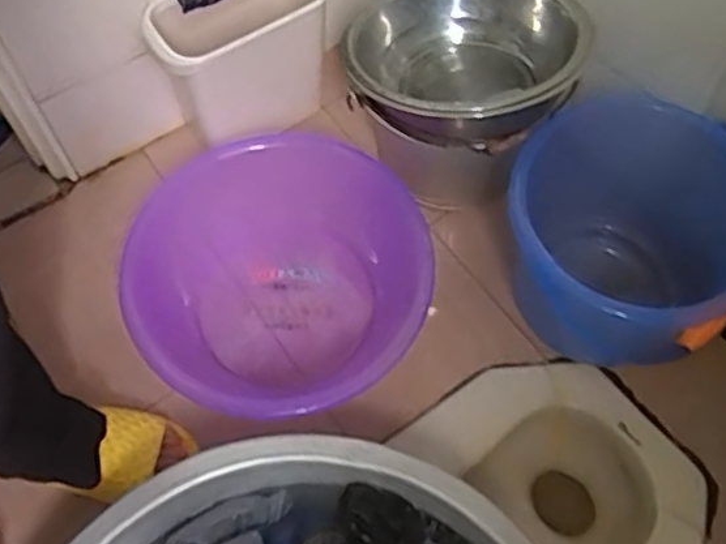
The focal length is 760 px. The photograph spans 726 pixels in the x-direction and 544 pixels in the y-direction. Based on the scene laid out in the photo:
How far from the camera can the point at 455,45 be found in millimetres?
1100

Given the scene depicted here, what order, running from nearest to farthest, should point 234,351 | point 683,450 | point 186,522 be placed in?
point 186,522 → point 683,450 → point 234,351

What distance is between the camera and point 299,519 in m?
0.909

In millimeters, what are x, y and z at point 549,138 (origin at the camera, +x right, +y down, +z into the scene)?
(294, -212, 1170)

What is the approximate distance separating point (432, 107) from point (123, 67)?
485mm

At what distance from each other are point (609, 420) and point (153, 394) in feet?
2.098

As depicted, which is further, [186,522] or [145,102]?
[145,102]

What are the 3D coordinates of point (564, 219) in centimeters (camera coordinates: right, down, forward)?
(33.0, -8.8, 122.7)

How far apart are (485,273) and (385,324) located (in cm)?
18.3

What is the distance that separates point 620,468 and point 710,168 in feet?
1.520

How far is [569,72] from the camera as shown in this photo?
3.068ft

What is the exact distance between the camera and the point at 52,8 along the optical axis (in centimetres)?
98.3

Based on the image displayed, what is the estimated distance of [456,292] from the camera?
4.017 feet

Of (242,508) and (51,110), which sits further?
(51,110)

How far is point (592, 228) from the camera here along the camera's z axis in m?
1.199

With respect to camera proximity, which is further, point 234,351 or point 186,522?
point 234,351

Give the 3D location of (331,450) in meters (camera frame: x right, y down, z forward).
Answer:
(-0.036, 0.204, 0.908)

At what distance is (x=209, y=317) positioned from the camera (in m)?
1.176

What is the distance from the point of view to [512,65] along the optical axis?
1081 mm

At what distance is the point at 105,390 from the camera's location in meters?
1.094

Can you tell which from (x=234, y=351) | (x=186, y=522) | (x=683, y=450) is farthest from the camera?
(x=234, y=351)

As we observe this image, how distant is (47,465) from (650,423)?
31.14 inches

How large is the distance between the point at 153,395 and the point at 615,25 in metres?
0.875
